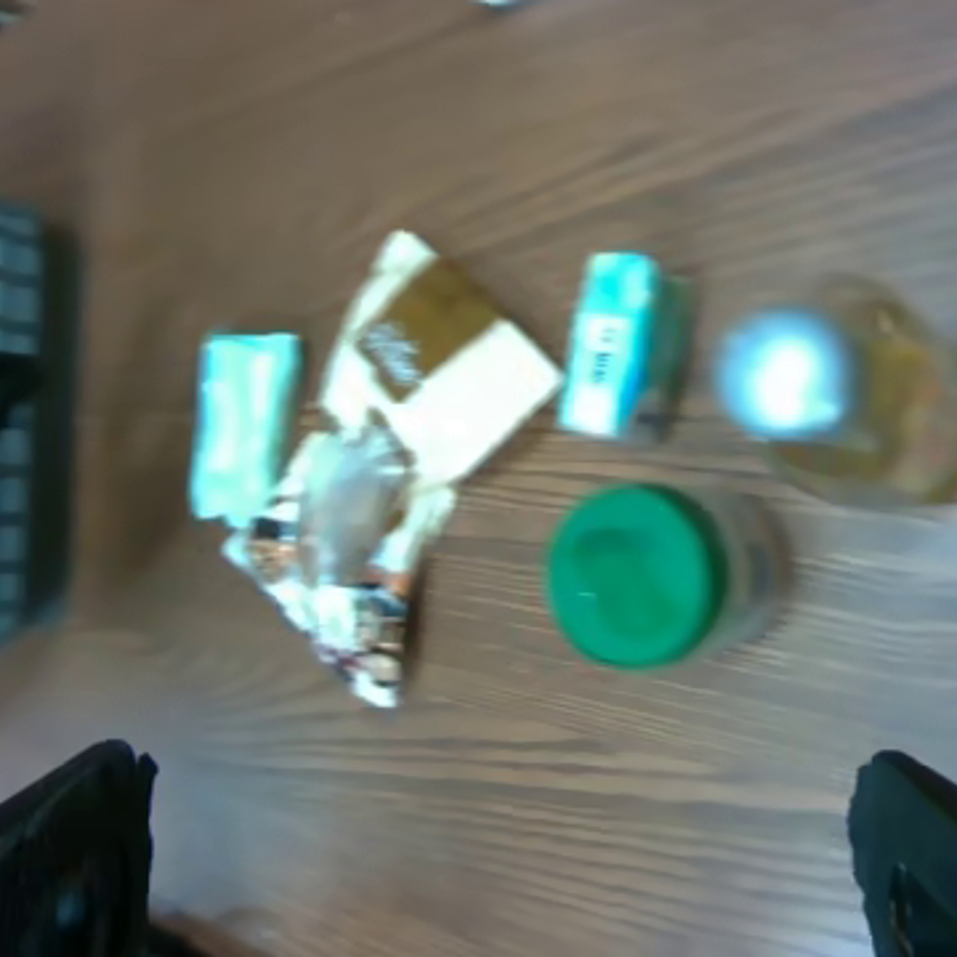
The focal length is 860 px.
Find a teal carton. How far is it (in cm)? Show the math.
Position in the image: (634, 301)
Endpoints: (613, 436), (643, 256)
Size in the image = √((643 - 613)² + (436 - 256)²) = 182 px
Actual size ≈ 7.4 cm
Distance = focal length · actual size / size in the image = 860 · 7.4 / 182 = 35.0 cm
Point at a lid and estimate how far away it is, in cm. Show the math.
Position in the image: (634, 570)
Endpoints: (638, 487), (638, 665)
Size in the image = 665 - 487 = 178 px
Actual size ≈ 6.2 cm
Distance = focal length · actual size / size in the image = 860 · 6.2 / 178 = 30.0 cm
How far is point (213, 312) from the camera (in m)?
0.596
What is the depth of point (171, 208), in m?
0.637
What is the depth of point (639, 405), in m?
0.360
